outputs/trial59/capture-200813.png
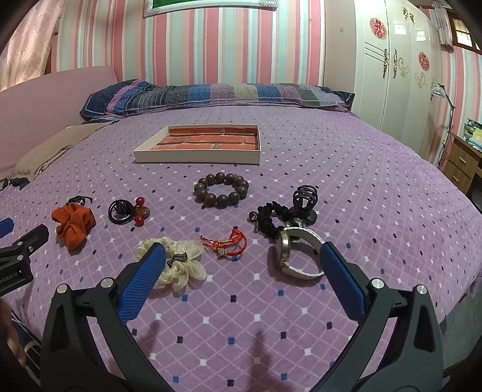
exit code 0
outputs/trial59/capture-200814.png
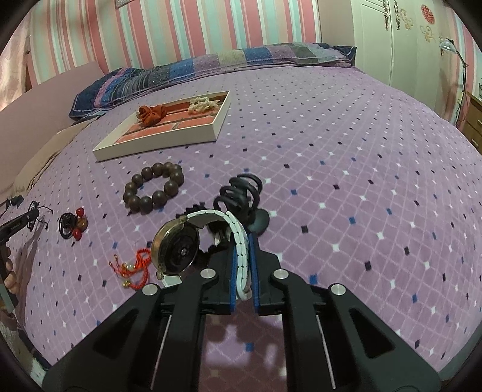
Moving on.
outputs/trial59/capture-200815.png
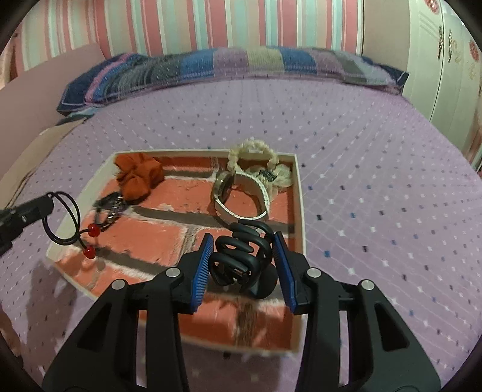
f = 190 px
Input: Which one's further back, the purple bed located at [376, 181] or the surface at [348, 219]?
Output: The purple bed located at [376, 181].
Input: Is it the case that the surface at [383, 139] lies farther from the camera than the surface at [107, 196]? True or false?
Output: True.
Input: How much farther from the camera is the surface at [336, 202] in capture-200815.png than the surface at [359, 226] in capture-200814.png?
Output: 0.076 meters.
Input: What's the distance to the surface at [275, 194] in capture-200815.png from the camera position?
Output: Roughly 0.243 meters.
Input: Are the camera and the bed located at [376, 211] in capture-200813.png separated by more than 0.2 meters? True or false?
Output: True.
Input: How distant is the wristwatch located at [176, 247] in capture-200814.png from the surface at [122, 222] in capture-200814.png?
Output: Roughly 0.153 meters.
